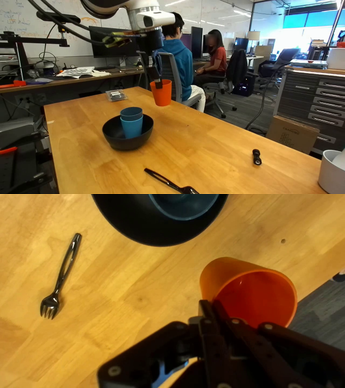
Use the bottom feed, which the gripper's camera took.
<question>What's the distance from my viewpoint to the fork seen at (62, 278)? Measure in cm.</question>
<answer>33.5 cm.</answer>
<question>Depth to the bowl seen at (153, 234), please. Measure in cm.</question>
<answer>27.8 cm.</answer>
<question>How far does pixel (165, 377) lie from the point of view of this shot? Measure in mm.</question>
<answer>110 mm.</answer>
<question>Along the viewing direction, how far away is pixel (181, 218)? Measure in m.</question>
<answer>0.214 m.</answer>
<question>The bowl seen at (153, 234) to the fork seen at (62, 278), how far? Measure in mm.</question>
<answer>179 mm.</answer>
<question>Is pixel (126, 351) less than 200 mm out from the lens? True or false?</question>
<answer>True.</answer>
